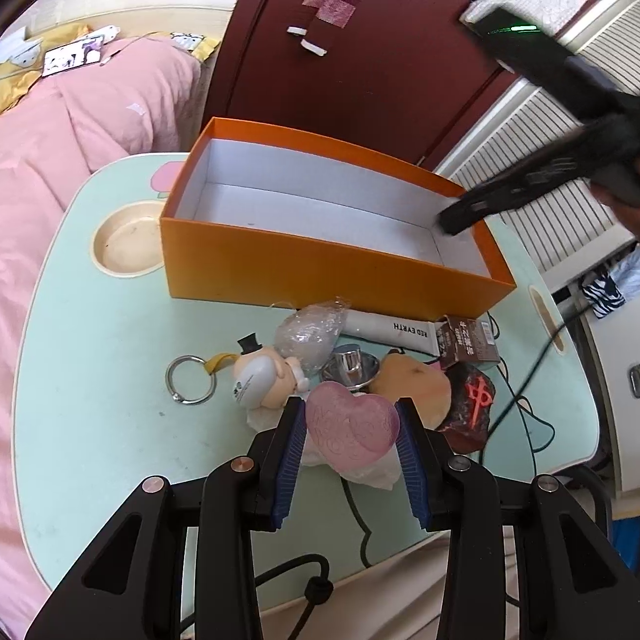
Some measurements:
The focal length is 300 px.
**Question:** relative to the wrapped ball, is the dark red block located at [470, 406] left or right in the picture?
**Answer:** right

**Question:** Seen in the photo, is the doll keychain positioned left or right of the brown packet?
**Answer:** left

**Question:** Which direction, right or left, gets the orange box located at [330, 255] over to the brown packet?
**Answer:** right

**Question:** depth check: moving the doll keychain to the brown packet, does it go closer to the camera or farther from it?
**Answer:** farther

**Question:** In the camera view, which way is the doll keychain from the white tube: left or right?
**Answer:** left

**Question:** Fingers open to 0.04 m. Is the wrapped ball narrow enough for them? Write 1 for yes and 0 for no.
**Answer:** 1

